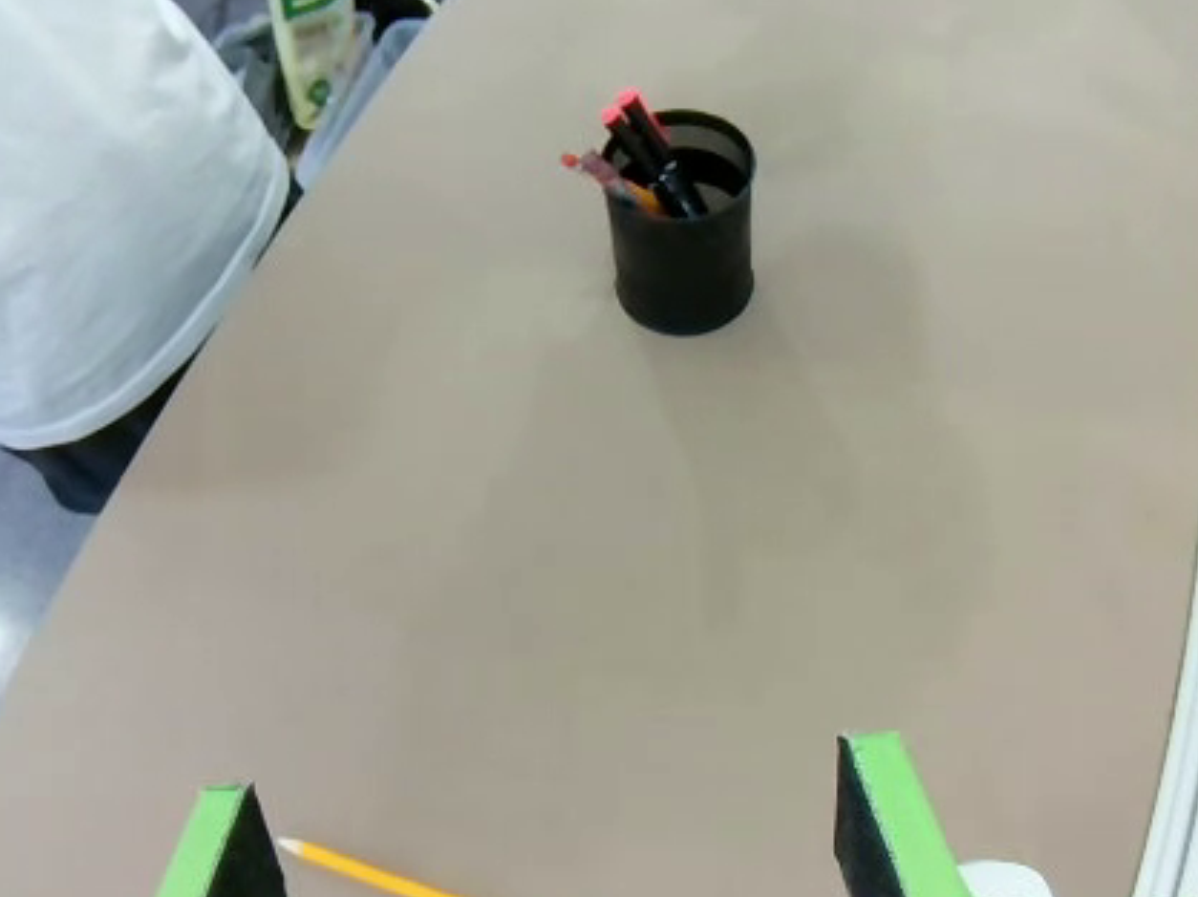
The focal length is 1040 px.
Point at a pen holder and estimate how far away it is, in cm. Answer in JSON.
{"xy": [683, 267], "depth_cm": 54.1}
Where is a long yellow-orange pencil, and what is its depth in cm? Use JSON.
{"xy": [319, 855], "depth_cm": 48.0}
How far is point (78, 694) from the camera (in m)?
0.55
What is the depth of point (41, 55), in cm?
59.6
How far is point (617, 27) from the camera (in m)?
0.73
